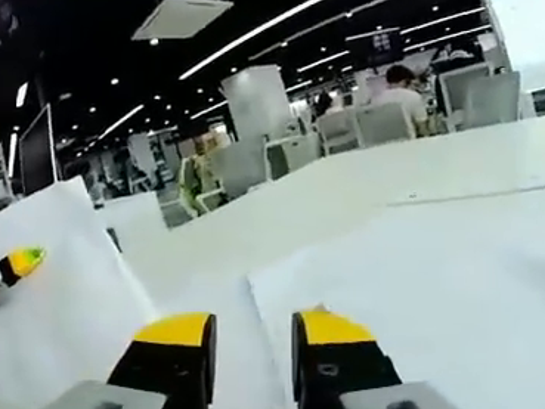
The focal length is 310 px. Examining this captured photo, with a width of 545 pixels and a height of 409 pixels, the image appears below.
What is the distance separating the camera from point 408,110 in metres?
2.047

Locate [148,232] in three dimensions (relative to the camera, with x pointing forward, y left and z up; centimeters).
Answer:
(206.9, 87.0, -21.1)

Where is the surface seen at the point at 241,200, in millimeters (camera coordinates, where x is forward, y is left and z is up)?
(845, 84, 12)

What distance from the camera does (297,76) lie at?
5687 mm

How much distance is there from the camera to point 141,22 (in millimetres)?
2846

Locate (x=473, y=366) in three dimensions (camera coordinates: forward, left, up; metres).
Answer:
(0.134, -0.116, -0.097)

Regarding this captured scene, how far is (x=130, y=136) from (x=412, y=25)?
5.767 m

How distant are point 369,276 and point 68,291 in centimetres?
30.0

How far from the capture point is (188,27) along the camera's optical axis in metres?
3.240

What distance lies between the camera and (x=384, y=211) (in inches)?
16.83

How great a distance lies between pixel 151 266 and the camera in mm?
489

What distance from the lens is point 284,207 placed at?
63.0 centimetres

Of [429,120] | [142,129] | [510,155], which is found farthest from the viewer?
[142,129]

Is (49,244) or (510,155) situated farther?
(510,155)

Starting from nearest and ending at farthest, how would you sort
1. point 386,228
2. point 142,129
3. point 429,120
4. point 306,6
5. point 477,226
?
point 477,226
point 386,228
point 429,120
point 306,6
point 142,129

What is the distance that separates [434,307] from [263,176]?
2269 mm

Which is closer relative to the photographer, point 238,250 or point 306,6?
point 238,250

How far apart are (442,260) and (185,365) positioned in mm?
253

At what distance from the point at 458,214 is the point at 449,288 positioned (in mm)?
153

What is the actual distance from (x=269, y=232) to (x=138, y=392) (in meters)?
0.436

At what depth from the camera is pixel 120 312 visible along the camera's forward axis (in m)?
0.250

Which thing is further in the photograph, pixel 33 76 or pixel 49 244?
pixel 33 76

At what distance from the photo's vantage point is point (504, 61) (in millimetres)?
3841
